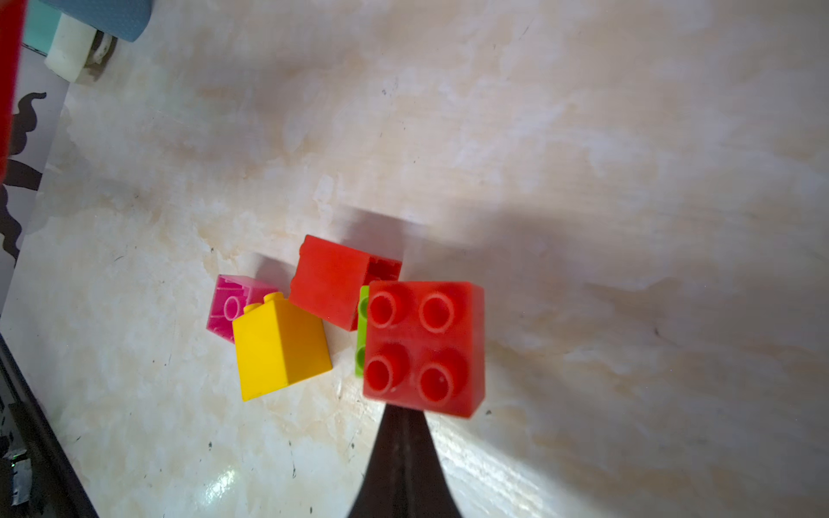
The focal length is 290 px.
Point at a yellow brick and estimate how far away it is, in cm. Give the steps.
Position in the image: (277, 333)
Edge pixels: (262, 304), (290, 384)
Apparent span = √((290 − 262)² + (384 − 304)²) = 85 px
Real span ≈ 3.9 cm
Distance from the camera = focal length × real span ÷ apparent span = 290 × 3.9 ÷ 85 = 13.3 cm
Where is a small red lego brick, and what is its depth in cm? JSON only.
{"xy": [424, 337], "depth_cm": 8.1}
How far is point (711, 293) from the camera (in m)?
0.10
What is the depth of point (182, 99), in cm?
27.3
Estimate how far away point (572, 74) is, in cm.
12.8
